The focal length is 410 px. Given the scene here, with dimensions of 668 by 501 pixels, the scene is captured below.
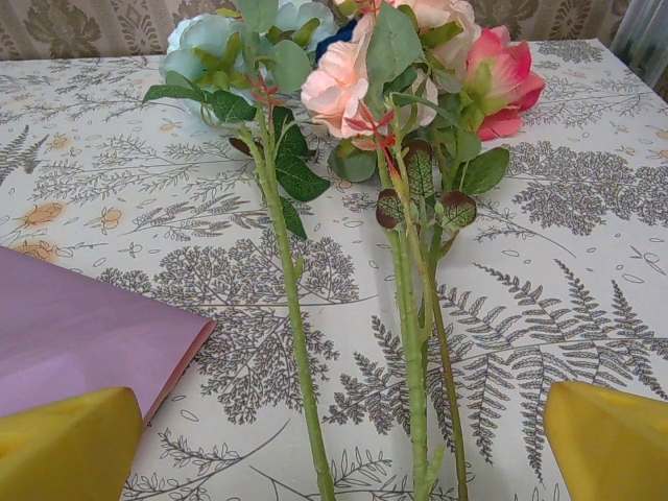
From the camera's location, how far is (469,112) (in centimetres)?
27.3

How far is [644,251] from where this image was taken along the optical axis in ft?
0.72

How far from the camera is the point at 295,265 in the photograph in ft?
0.69

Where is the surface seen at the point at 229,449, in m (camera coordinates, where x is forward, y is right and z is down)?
(0.158, -0.042, 0.078)

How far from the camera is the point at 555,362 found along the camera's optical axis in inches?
7.00

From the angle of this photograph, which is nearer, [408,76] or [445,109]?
[408,76]

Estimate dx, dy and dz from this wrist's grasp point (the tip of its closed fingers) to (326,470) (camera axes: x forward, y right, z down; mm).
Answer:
(58, -5, 47)

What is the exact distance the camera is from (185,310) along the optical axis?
19.5 centimetres

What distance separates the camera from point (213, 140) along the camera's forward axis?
0.978 ft

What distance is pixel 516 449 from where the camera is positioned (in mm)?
155

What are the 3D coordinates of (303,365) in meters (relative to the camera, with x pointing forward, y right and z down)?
(0.174, -0.014, 0.049)

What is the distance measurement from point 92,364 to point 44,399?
20mm

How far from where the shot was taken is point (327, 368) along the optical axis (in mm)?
179

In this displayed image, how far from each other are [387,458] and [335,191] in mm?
156

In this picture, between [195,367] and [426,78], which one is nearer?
[195,367]

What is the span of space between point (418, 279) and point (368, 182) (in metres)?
0.09

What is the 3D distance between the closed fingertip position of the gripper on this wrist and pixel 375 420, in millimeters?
79

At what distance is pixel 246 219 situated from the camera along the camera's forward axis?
0.24 m

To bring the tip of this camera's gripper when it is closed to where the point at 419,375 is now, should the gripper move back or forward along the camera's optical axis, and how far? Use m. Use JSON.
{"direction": "forward", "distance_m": 0.062}

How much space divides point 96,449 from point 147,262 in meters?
0.16

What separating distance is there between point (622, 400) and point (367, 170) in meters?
0.19

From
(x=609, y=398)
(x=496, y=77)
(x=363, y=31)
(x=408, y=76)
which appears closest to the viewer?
(x=609, y=398)

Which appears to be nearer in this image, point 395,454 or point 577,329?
point 395,454

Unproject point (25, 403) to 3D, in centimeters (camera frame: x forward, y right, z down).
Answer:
(15.9, -12.3, 6.1)

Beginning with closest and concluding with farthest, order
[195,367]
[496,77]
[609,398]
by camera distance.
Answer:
[609,398] < [195,367] < [496,77]

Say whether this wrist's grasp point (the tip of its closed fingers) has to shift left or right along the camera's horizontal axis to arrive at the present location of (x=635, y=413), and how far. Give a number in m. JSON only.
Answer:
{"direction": "right", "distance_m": 0.053}

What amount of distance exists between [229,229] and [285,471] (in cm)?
13.5
